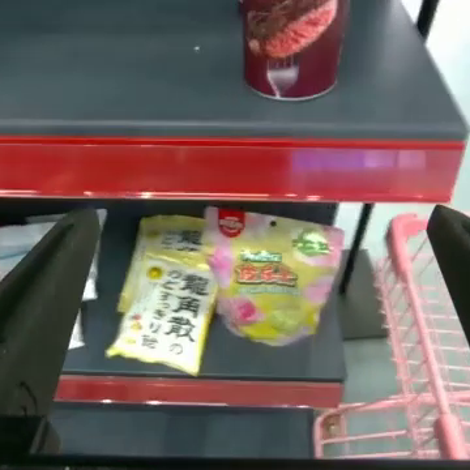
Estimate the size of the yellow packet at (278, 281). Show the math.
Physical size ≈ 15.3 cm
Opposite edges: (211, 270), (330, 290)
Size in the image = sqrt((330 - 211)^2 + (290 - 270)^2) = 121 px
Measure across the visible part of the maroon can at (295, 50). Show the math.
Physical size ≈ 5.9 cm
Opposite edges: (244, 50), (340, 50)
Size in the image = 340 - 244 = 96 px
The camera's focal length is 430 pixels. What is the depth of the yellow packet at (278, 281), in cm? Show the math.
Distance from the camera = focal length * physical size / size in the image = 430 * 15.3 / 121 = 54.4 cm
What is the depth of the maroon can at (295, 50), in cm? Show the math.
Distance from the camera = focal length * physical size / size in the image = 430 * 5.9 / 96 = 26.4 cm
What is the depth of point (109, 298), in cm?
68.1
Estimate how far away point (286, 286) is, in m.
0.546
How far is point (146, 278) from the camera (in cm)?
66.8
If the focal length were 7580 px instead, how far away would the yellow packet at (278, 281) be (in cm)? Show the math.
Distance from the camera = focal length * physical size / size in the image = 7580 * 15.3 / 121 = 958.5 cm
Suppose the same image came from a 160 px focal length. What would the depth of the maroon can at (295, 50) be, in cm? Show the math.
Distance from the camera = focal length * physical size / size in the image = 160 * 5.9 / 96 = 9.8 cm
